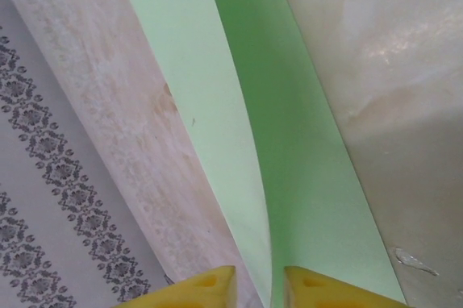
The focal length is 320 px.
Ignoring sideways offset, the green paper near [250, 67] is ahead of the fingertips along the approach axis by 0.037m.
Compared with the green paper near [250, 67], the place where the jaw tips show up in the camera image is lower.
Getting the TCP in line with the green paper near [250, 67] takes 0.003m left and 0.055m up.
